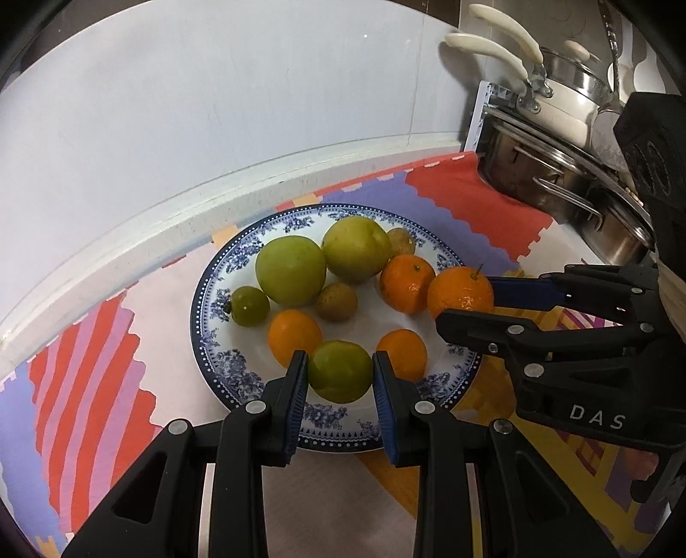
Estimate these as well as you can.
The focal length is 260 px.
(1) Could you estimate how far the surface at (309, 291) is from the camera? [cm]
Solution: 17.1 cm
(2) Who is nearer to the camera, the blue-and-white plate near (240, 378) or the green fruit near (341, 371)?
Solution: the green fruit
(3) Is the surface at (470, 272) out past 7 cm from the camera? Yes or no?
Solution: yes
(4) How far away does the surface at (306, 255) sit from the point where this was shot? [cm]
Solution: 16.9 cm
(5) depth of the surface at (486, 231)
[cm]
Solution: 26.8 cm
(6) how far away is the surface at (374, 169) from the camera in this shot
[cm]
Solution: 29.5 cm
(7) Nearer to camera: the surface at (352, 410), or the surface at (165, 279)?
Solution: the surface at (352, 410)
